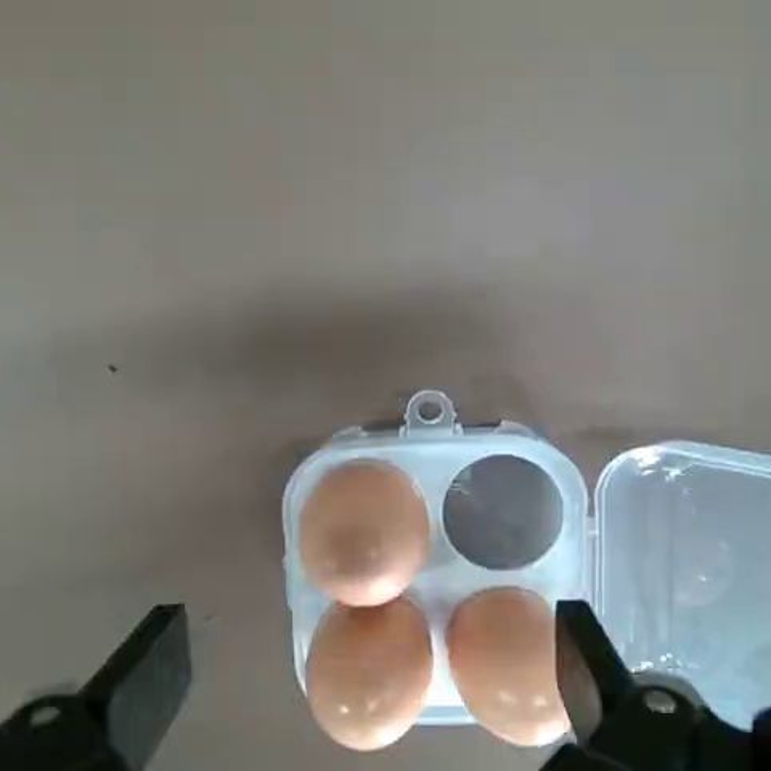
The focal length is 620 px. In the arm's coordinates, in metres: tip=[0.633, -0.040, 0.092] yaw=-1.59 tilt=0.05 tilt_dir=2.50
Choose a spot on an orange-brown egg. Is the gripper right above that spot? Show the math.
Orange-brown egg: at (500, 635)
Going straight down, the gripper lands at: (385, 561)
Error right in the image ≈ 0.036 m
Error up in the image ≈ -0.031 m
Image right, in the arm's axes = (cos(yaw), sin(yaw)) = (cos(-1.59), sin(-1.59)) = (-0.019, -1.000)
Image up, in the arm's axes = (-sin(yaw), cos(yaw)) = (1.000, -0.019)
Move = error right · image right + error up · image up = 0.036 · (-0.019, -1.000) + (-0.031) · (1.000, -0.019) = (-0.032, -0.035) m
Target = tip + move = (0.633, -0.040) + (-0.032, -0.035) = (0.601, -0.075) m
Distance to move = √((-0.032)² + (-0.035)²) = 0.047 m
Lined up (within 0.02 m)? 0.047 ≥ 0.02, so no
